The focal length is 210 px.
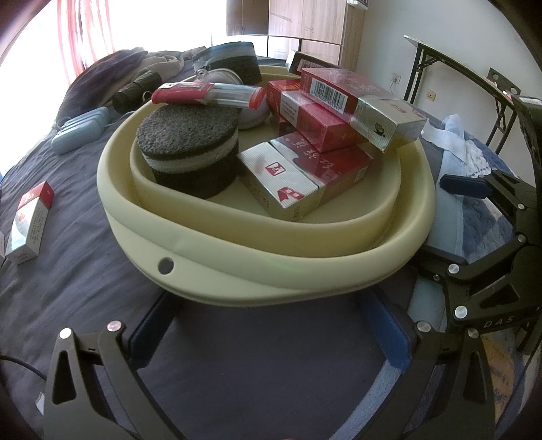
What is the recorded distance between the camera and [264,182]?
0.379ft

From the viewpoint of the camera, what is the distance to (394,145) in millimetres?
105

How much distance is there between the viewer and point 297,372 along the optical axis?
0.274ft

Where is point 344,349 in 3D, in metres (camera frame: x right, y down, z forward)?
(0.038, 0.068, 0.090)

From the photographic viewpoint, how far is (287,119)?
5.85 inches

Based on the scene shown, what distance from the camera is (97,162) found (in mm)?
165

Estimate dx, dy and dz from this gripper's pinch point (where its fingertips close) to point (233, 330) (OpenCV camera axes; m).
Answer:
(-0.018, 0.021, -0.035)

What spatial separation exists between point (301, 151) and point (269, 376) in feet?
0.436

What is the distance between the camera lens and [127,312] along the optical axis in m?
0.088

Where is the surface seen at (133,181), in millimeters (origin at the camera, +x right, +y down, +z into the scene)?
(-89, -26, 114)

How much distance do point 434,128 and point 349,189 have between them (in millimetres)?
225

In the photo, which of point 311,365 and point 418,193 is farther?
point 418,193

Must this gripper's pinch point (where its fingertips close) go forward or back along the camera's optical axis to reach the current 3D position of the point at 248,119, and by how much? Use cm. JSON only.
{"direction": "forward", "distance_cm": 3.4}

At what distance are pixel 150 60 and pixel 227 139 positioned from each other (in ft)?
1.191

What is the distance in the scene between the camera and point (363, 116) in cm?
10.7

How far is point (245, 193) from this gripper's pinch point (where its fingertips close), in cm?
5.5

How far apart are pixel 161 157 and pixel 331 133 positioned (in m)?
0.101

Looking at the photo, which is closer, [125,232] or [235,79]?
[125,232]

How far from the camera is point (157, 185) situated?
0.100m

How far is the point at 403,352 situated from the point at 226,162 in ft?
0.432

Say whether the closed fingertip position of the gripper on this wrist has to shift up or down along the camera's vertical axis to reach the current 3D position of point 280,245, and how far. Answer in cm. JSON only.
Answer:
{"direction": "up", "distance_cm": 2.4}

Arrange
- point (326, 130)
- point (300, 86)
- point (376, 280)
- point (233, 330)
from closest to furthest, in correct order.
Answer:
point (376, 280) → point (233, 330) → point (326, 130) → point (300, 86)

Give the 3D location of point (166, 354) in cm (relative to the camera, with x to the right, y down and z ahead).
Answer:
(-5.5, 7.0, 8.3)

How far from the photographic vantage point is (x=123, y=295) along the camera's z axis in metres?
0.094

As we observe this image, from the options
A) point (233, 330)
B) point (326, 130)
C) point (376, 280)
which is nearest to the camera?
point (376, 280)
